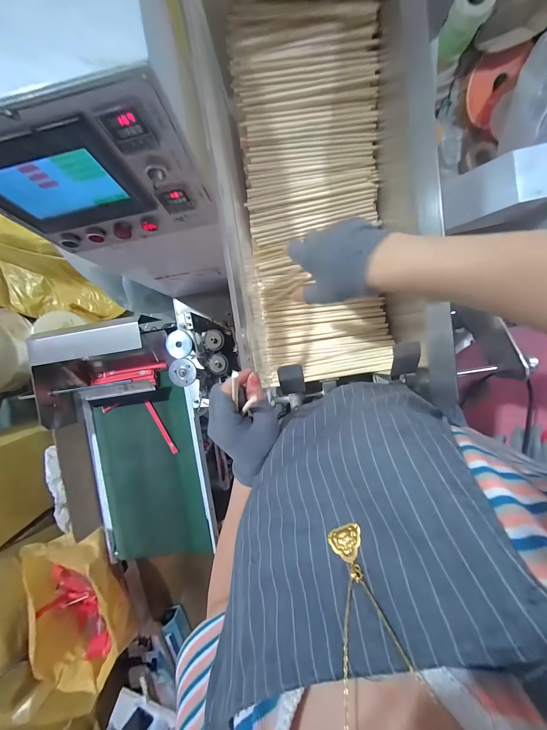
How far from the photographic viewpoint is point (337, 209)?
42.2 centimetres

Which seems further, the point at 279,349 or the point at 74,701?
the point at 74,701

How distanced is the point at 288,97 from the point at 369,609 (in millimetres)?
583

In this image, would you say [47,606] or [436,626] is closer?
[436,626]

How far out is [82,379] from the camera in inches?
36.18

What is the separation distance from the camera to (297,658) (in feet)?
0.515

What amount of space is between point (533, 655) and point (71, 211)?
62.7 centimetres

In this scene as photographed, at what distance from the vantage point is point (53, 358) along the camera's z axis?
80.5cm

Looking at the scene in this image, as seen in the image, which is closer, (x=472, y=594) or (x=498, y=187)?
(x=472, y=594)

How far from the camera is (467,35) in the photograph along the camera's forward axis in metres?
1.086

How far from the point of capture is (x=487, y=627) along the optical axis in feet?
0.386

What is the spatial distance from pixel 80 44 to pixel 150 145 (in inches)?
3.38

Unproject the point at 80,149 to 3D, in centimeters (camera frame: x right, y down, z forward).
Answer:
(-22.8, -25.5, 31.4)

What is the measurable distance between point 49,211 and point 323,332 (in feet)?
1.519

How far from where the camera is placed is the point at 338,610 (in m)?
0.157

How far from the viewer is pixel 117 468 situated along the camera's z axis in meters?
1.020

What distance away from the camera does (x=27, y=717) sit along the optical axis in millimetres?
1375

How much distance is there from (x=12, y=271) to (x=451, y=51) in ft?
7.790

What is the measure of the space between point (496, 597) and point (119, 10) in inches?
19.95

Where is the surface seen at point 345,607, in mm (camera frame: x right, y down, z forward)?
(42, 143, 156)

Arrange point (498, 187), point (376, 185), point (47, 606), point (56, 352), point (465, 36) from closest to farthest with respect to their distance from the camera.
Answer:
1. point (376, 185)
2. point (498, 187)
3. point (56, 352)
4. point (47, 606)
5. point (465, 36)

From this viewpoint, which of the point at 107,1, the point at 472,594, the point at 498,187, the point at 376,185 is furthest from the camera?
the point at 498,187

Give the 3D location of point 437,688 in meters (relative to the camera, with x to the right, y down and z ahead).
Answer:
(0.073, 0.144, 0.118)
